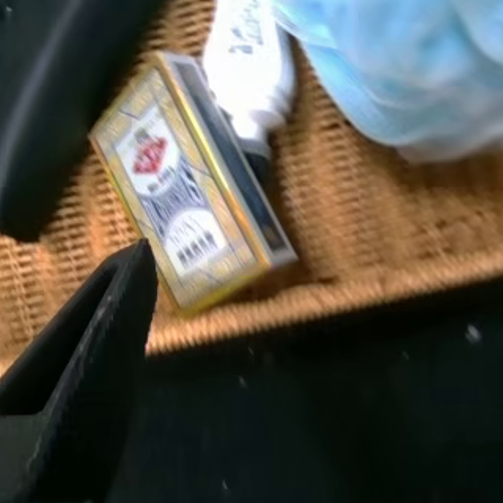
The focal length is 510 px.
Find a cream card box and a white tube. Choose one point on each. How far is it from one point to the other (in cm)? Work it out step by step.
Cream card box: at (190, 183), depth ≈ 20.7 cm
White tube: at (245, 49), depth ≈ 21.1 cm
Offset in the image plane ≈ 6.0 cm
Depth offset = 21.1 − 20.7 = 0.4 cm
Distance = √(offset in the image plane² + depth offset²) = √(6.0² + 0.4²) = 6.0 cm
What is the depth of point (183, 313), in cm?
21.8
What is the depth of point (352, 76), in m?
0.177
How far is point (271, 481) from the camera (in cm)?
24.8
